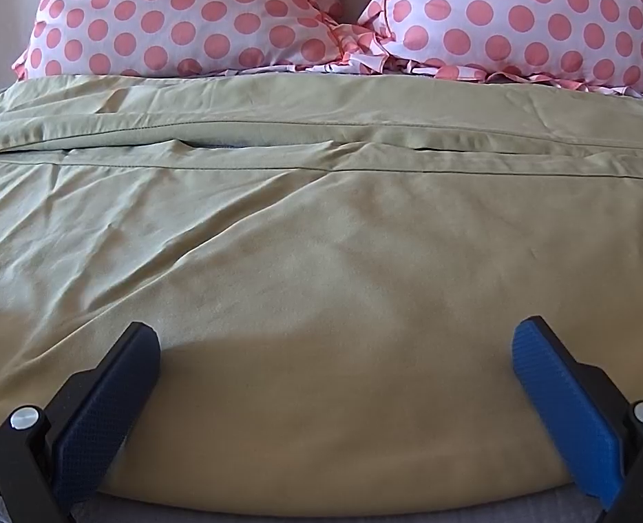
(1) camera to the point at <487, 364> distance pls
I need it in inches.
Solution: Its depth is about 4.2 inches.
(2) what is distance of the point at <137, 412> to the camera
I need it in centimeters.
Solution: I'd estimate 9.2 centimeters.
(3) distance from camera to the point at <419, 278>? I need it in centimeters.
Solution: 13.2 centimeters.
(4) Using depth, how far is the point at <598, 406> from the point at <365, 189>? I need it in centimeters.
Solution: Just about 12.7 centimeters.
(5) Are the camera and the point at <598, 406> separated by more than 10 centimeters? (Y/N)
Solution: N
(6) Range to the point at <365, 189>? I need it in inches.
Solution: Around 6.8 inches.
